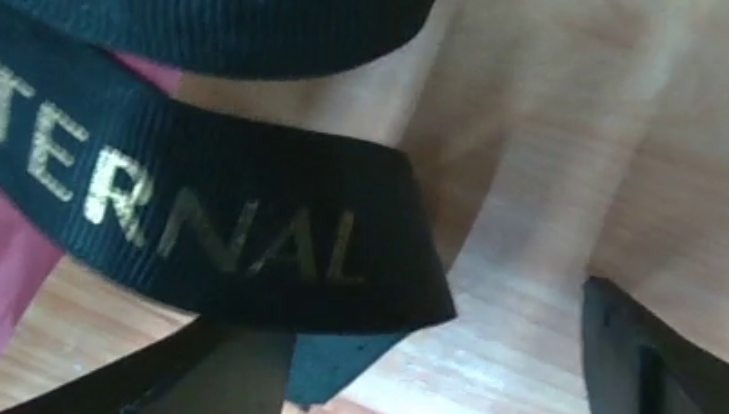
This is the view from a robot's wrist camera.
How far is point (64, 305) from me, looking through this camera?
Answer: Close to 19.0 centimeters.
How far is point (719, 93) from me, looking through this camera?
Answer: Close to 12.2 centimeters.
How far is point (55, 64) from me, looking through this camera?
Answer: Close to 8.7 centimeters.
How far is point (216, 398) from me, looking through this camera?
Answer: Close to 10.7 centimeters.
How far is point (178, 320) from me, looking through this camera?
Answer: Close to 18.3 centimeters.
How far is point (459, 39) from me, looking through this camera?
Answer: Close to 13.0 centimeters.
